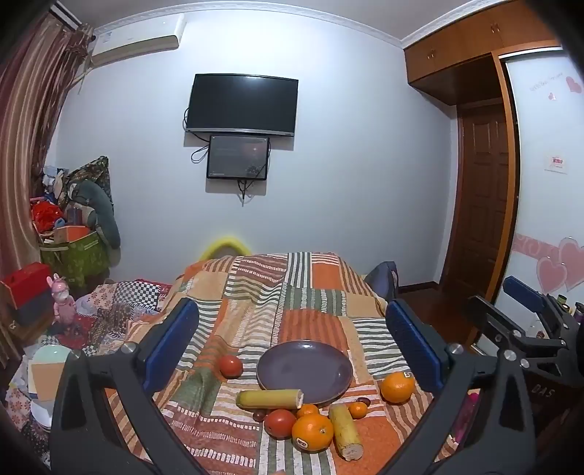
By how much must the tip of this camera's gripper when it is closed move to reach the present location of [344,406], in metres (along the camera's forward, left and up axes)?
(0.152, -0.083, -0.244)

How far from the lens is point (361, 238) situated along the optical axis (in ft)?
5.718

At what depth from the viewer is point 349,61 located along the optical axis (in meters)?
1.378

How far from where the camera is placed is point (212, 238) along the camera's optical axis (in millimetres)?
1482

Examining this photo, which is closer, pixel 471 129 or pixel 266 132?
pixel 266 132

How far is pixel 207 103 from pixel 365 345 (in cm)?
152.1

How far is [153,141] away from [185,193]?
1.477 feet

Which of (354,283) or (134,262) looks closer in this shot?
(354,283)

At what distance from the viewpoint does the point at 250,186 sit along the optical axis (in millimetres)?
1463

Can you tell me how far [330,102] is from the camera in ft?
4.712

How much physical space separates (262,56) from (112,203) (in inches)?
60.12

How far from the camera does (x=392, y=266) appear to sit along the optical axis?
1618mm

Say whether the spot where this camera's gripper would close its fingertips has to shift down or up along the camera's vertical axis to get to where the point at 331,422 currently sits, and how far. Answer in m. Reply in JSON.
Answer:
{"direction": "down", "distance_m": 0.252}

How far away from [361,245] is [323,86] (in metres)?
1.283

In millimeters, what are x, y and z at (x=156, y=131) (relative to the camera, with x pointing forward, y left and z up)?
(1214, 944, 718)

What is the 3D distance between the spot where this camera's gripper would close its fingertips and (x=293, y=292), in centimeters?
60.6

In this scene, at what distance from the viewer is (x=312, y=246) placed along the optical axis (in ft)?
5.453

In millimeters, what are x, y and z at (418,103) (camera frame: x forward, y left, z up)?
(1586, -1168, 1230)

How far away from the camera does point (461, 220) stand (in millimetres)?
1757

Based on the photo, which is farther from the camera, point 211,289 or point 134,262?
point 134,262

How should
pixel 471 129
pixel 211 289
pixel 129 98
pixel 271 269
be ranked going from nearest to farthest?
pixel 211 289 → pixel 271 269 → pixel 129 98 → pixel 471 129

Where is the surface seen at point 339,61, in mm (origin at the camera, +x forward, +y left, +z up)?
(1362, -367, 1387)

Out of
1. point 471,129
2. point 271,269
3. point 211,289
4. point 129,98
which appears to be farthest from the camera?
point 471,129

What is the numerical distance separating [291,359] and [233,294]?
0.983 ft

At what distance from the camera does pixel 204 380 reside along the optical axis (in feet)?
1.036

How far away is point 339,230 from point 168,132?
4.703 ft

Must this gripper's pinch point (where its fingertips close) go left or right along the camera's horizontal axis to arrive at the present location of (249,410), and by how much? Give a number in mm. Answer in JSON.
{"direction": "left", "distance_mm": 73}
